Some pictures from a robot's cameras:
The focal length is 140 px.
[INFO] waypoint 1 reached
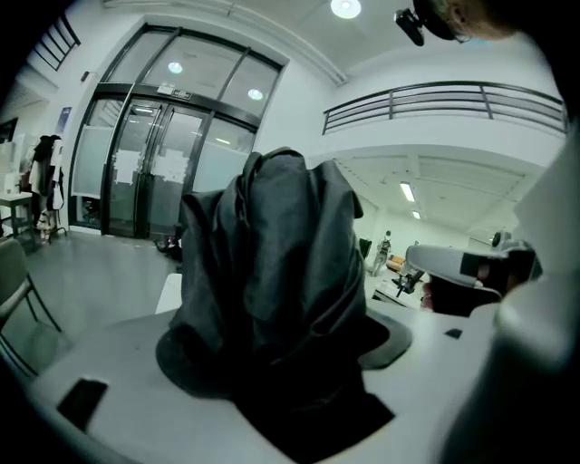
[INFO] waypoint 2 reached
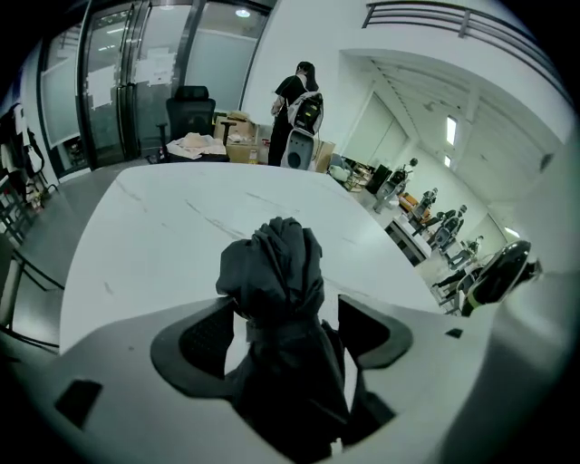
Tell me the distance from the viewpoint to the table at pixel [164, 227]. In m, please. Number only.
0.17
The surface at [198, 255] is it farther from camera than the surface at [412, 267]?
Nope
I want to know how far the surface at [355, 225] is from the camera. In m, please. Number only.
0.36
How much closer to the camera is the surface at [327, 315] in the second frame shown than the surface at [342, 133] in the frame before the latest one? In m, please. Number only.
1.91
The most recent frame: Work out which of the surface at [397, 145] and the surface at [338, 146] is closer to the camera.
surface at [338, 146]
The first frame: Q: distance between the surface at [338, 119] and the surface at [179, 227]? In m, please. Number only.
3.42
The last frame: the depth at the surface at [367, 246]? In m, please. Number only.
0.31
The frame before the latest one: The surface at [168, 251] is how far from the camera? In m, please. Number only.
1.62
